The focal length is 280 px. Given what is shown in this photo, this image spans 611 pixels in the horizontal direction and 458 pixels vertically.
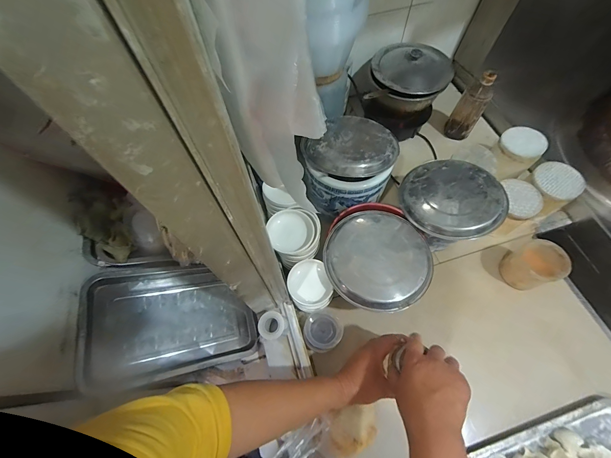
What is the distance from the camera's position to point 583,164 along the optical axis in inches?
29.65

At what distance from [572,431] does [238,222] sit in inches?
27.06

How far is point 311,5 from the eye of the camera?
1.488 ft

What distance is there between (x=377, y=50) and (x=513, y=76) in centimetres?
71.8

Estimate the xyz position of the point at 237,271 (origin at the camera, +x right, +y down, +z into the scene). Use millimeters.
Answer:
(-82, 52, 335)

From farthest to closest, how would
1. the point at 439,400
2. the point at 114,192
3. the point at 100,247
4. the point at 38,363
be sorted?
the point at 114,192, the point at 100,247, the point at 38,363, the point at 439,400

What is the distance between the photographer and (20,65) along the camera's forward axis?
0.331ft

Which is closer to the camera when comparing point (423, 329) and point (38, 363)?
point (38, 363)

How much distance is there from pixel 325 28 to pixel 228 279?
463mm

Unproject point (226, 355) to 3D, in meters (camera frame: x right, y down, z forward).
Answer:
(-0.153, 0.246, 0.541)

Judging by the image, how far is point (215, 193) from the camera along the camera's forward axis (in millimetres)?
191

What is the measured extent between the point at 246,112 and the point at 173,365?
48.4cm

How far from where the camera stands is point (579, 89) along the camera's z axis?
2.964ft

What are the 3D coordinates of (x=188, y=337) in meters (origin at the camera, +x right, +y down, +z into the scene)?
(-0.225, 0.209, 0.533)

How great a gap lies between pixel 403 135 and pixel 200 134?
0.752 metres

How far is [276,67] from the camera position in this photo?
18.2cm

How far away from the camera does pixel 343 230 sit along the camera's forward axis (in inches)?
21.64

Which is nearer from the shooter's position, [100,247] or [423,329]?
[100,247]

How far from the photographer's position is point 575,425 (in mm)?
496

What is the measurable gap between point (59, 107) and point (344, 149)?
48.9 centimetres

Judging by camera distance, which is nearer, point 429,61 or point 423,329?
point 423,329

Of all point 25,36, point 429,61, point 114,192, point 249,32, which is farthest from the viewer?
point 429,61

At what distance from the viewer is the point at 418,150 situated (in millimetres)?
806
